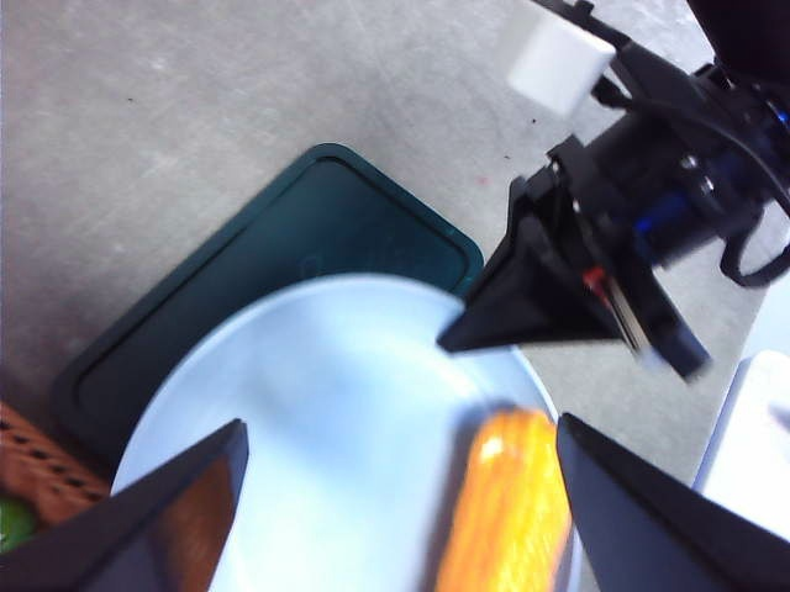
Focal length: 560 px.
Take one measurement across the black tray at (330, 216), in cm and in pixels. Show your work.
Physical span ≈ 27.4 cm
Opposite edges: (53, 390), (420, 203)
Span in pixels = sqrt((420 - 53)^2 + (390 - 203)^2) = 412 px
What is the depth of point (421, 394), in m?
0.284
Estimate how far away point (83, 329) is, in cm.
35.1
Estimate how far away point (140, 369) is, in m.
0.344
